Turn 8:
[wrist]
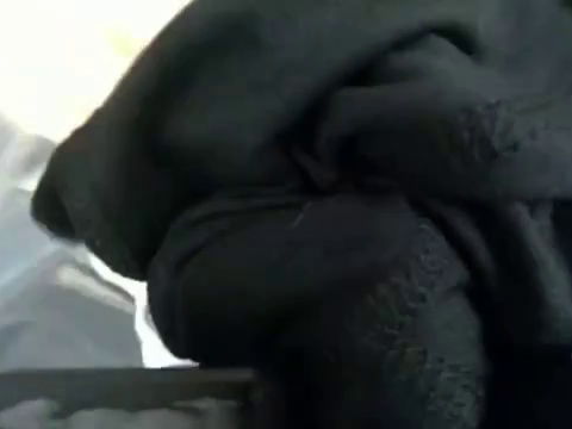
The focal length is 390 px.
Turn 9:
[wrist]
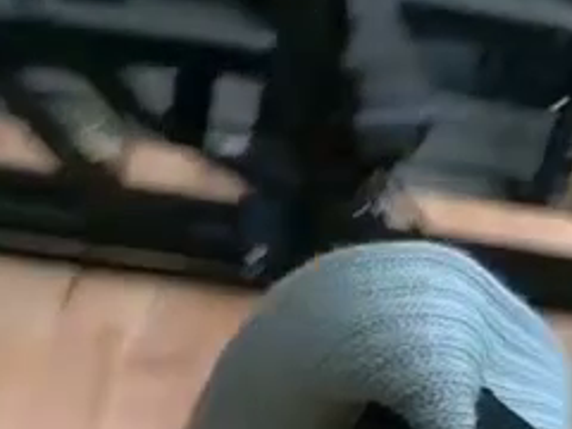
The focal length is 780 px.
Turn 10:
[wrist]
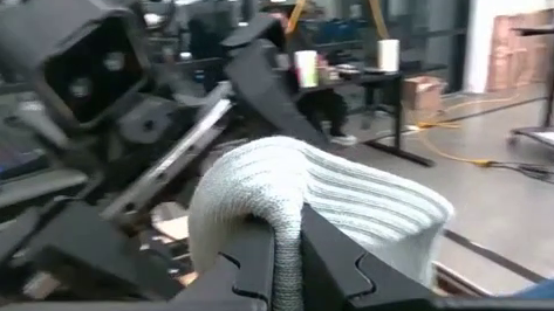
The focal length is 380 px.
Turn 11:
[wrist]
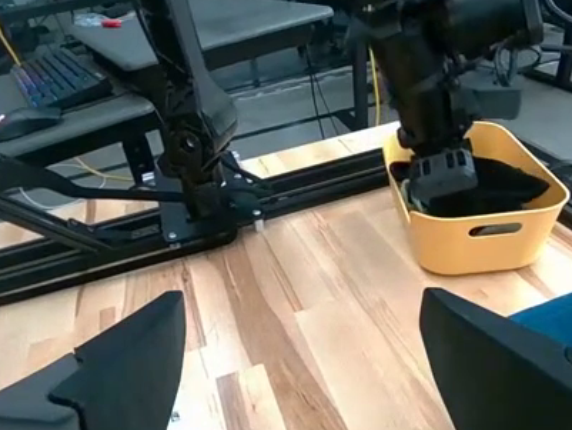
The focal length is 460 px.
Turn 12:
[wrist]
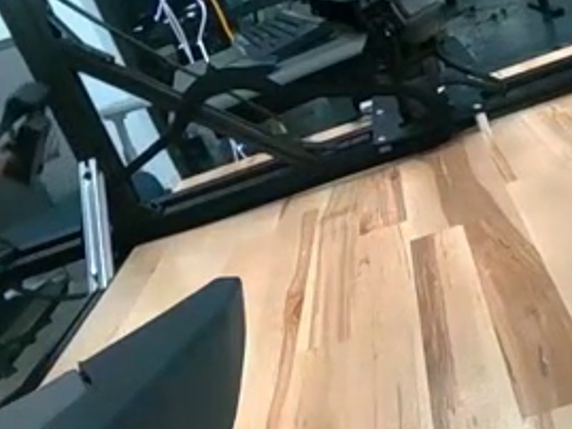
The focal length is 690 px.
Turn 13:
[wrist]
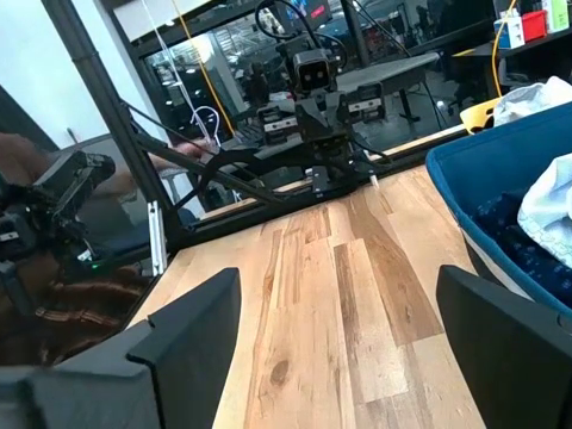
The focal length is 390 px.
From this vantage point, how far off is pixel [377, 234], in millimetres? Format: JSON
{"value_mm": 535}

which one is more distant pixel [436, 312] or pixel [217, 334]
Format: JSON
{"value": "pixel [436, 312]"}

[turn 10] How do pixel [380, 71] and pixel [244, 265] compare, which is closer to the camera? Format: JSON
{"value": "pixel [244, 265]"}

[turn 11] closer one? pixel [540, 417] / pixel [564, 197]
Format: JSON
{"value": "pixel [540, 417]"}

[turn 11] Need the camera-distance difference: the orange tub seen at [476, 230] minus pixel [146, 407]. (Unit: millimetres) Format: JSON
{"value_mm": 356}

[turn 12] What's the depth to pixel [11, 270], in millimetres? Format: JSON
{"value_mm": 871}

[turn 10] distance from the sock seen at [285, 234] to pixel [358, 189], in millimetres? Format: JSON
{"value_mm": 34}

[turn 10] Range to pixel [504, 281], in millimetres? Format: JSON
{"value_mm": 1836}

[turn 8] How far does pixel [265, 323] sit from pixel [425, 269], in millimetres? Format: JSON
{"value_mm": 30}

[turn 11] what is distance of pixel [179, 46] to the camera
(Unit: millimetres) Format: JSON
{"value_mm": 474}

